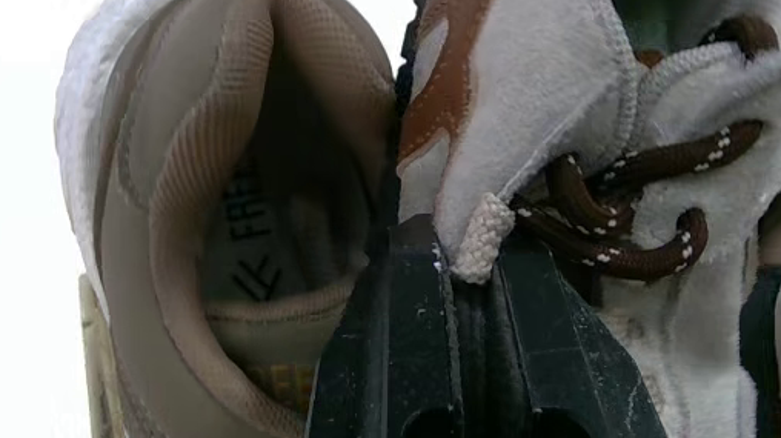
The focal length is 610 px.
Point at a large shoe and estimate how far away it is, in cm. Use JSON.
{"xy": [608, 26], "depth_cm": 7.6}
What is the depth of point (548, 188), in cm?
8.1
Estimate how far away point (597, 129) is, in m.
0.08
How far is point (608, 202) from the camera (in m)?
0.08
